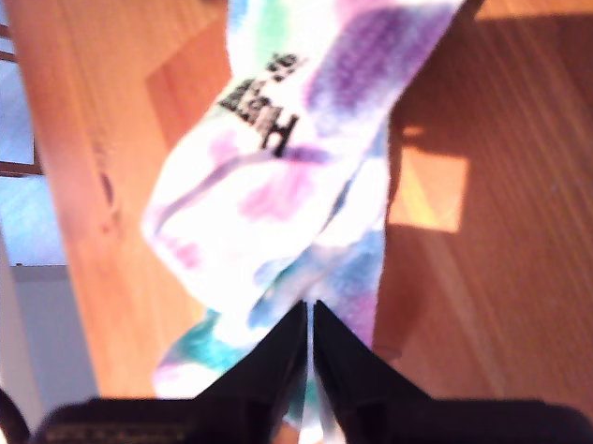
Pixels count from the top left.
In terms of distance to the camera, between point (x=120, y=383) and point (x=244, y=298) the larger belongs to point (x=120, y=383).
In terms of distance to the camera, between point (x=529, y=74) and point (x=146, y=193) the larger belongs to point (x=146, y=193).
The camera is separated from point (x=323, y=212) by 11.3 cm.
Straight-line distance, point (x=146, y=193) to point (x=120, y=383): 9.1 cm.
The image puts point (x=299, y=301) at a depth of 12.1 cm.
